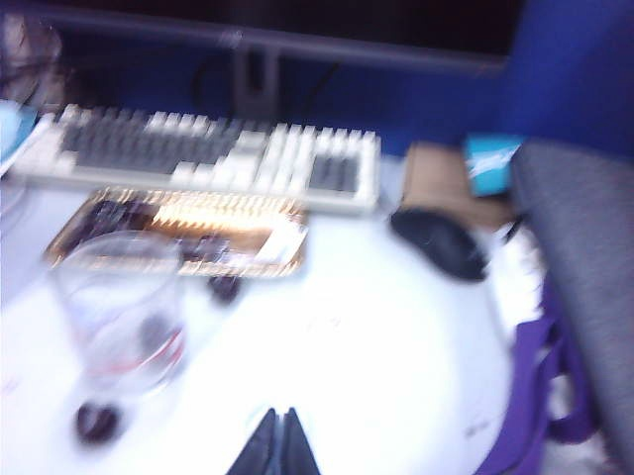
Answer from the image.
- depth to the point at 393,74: 24.2in
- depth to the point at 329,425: 12.4in
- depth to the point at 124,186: 21.0in
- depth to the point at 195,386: 13.1in
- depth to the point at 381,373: 14.0in
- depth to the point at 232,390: 13.1in
